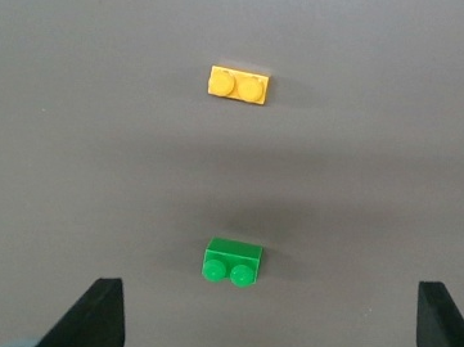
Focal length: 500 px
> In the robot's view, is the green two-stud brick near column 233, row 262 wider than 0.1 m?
no
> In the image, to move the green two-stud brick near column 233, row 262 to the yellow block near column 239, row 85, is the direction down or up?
up
